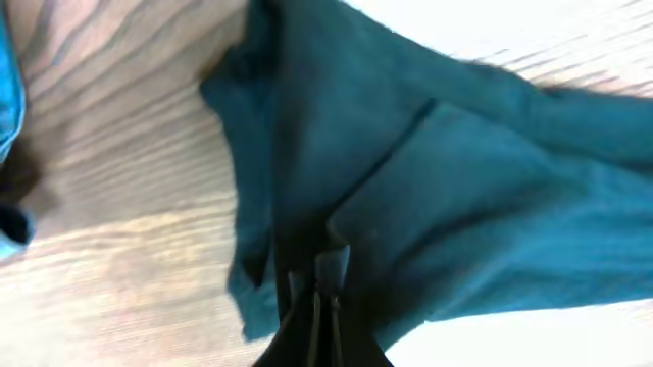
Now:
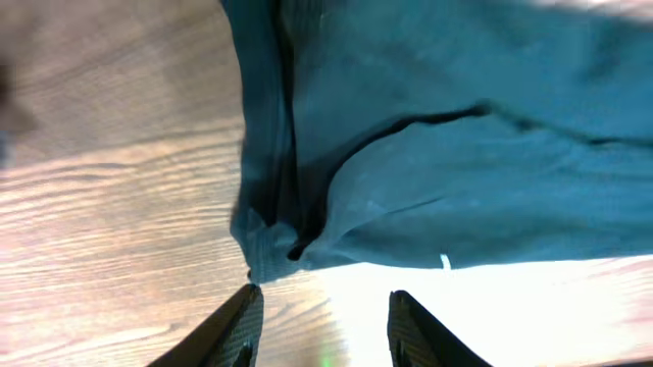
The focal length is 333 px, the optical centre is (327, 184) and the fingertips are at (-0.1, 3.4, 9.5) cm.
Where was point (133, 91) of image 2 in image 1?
[143, 172]
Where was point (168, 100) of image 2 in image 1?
[174, 178]
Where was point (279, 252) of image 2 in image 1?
[269, 311]
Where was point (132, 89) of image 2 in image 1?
[142, 170]
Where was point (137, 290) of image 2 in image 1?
[141, 346]
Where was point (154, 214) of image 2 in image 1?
[158, 275]
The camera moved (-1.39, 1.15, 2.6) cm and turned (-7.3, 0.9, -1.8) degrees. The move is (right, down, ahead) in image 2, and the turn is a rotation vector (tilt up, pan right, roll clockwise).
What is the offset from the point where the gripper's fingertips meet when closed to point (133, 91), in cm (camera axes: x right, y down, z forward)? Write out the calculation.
Match in image 1: (143, 172)
Lens distortion: small
Without the rotation = (143, 172) rotated by (7.3, -0.9, 1.8) degrees = (135, 123)
Parallax in y = 123 - 91 = 32 px
Pixels from centre = 123 - 184 = -61 px
Depth = (focal length · move down - pixels from centre · move ahead) / parallax = (333 · 1.15 - (-61) · 2.6) / 32 = (382.95 - (-158.6)) / 32 = 541.55 / 32 = 16.9 cm
Right of the camera ≈ -10.0 cm
Down from the camera ≈ -4.8 cm
From the fingertips = (right, down, depth) - fingertips = (-10.0, -4.8, 16.9) - (-0.1, 3.4, 9.5) = (-9.9, -8.2, 7.4) cm
Between the fingers? no
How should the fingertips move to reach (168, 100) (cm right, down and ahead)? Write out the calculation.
Match in image 1: (174, 178)
Lens distortion: small
Without the rotation = (174, 178) rotated by (7.3, -0.9, 1.8) degrees = (167, 130)
Parallax in y = 130 - 100 = 30 px
Pixels from centre = 130 - 184 = -54 px
Depth = (focal length · move down - pixels from centre · move ahead) / parallax = (333 · 1.15 - (-54) · 2.6) / 30 = (382.95 - (-140.4)) / 30 = 523.35 / 30 = 17.4 cm
Right of the camera = (x - centre x) · depth / focal length = (168 - 327) · 17.4 / 333 = -8.3 cm
Down from the camera = (y - centre y) · depth / focal length = (100 - 184) · 17.4 / 333 = -4.4 cm
From the fingertips = (right, down, depth) - fingertips = (-8.3, -4.4, 17.4) - (-0.1, 3.4, 9.5) = (-8.2, -7.8, 7.9) cm
Between the fingers? no
